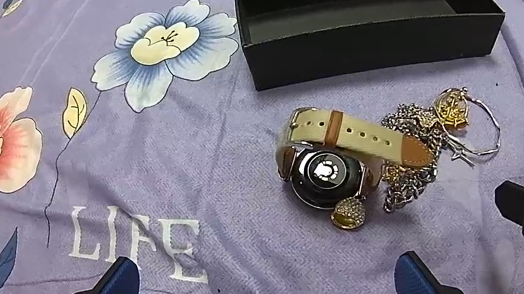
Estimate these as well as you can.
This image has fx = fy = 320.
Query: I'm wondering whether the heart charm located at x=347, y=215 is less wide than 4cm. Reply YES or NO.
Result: YES.
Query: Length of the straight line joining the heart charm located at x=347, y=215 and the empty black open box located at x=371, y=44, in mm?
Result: 111mm.
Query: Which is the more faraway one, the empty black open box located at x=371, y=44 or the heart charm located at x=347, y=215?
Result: The empty black open box.
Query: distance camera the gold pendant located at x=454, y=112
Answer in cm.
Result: 17.5cm.
